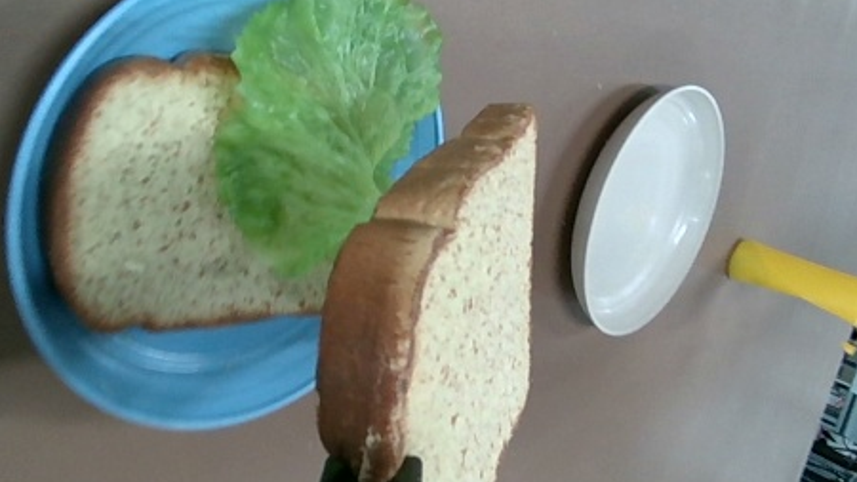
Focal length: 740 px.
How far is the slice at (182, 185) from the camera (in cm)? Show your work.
Actual size ≈ 10.5 cm
Opposite edges: (173, 63), (193, 327)
Size in pixels = sqrt((193 - 173)^2 + (327 - 63)^2) = 265 px
Depth = focal length * actual size / size in pixels = 740 * 10.5 / 265 = 29.3 cm
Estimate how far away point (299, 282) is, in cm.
33.0
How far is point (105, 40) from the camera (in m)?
0.243
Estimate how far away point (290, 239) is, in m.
0.303
